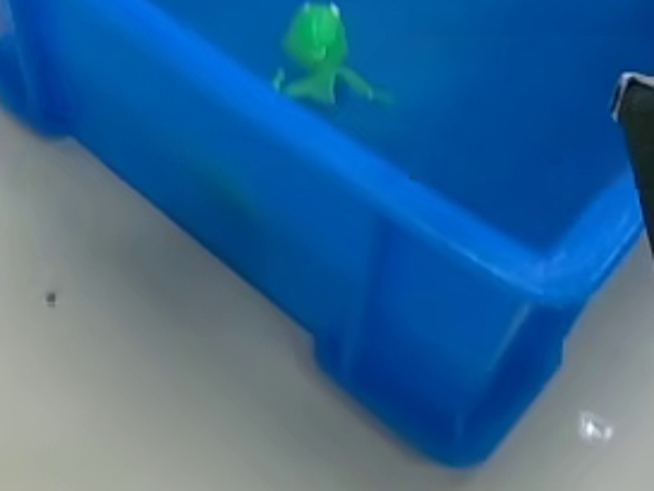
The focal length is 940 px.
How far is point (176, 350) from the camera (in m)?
0.226
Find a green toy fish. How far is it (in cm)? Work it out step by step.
Pixel: (317, 32)
Endpoints: (330, 3), (330, 104)
Size in the image = 104 - 3 = 101 px
Real size ≈ 2.8 cm
Distance from the camera = focal length · real size / size in the image = 940 · 2.8 / 101 = 26.1 cm
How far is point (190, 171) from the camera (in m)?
0.226
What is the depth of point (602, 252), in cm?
16.0
